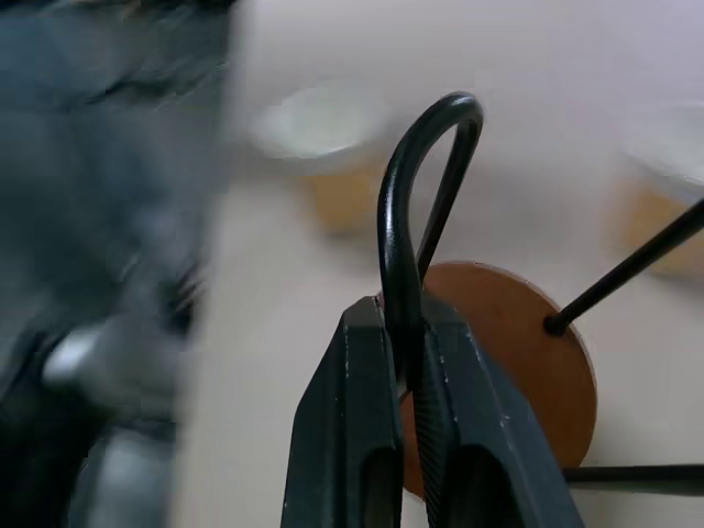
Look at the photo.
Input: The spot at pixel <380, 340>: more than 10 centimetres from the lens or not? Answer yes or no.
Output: No
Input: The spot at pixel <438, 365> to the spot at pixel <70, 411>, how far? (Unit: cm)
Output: Approximately 46.5 centimetres
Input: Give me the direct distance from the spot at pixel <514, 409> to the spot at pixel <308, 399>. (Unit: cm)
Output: Approximately 3.1 centimetres
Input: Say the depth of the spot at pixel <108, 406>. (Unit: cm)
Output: Approximately 42.7 centimetres
